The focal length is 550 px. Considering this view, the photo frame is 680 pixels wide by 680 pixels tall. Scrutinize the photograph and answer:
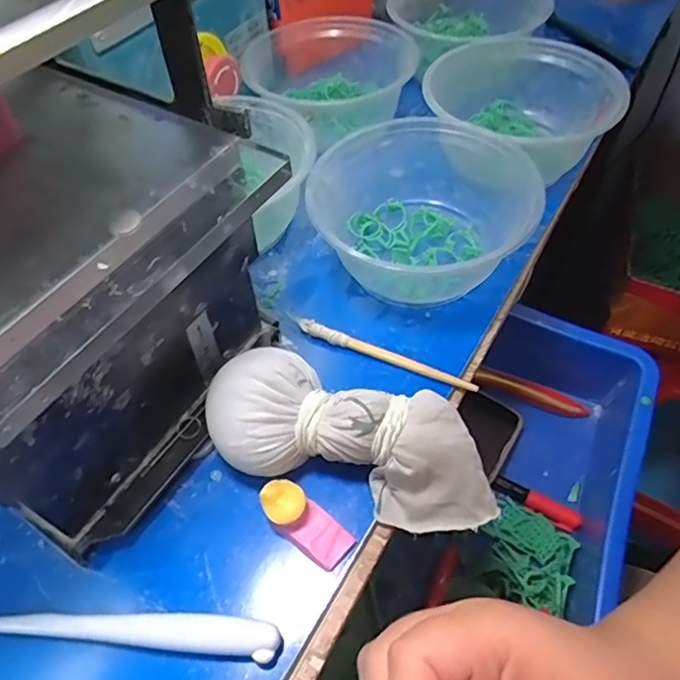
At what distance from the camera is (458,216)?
15.26 inches

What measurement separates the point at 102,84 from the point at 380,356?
0.198m

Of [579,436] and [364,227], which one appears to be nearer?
[364,227]

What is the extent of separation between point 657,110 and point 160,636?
32.12 inches

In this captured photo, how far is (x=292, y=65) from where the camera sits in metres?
0.487

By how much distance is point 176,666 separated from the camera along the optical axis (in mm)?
239

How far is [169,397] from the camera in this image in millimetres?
282

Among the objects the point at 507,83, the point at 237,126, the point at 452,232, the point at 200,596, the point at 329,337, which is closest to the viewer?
the point at 237,126

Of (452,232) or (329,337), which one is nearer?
(329,337)

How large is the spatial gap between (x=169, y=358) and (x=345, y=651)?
0.228 meters

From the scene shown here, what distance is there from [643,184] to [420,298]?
0.496m

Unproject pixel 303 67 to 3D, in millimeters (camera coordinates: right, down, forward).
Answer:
(-32, -240, 485)

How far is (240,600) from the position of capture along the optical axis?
25.5 centimetres

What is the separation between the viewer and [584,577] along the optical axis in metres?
0.381

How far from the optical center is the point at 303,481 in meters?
0.289

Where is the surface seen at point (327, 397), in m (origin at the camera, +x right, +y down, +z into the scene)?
(-0.006, 0.028, 0.273)

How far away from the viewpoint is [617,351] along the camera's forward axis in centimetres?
41.1

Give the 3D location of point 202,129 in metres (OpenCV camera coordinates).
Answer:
(-0.055, -0.084, 0.218)

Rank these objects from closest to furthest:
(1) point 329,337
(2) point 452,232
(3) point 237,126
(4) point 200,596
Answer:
(3) point 237,126, (4) point 200,596, (1) point 329,337, (2) point 452,232

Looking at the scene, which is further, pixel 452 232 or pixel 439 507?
pixel 452 232

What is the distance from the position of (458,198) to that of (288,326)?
0.494ft

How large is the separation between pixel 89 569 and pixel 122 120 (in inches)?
8.17

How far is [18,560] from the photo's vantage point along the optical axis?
10.56 inches
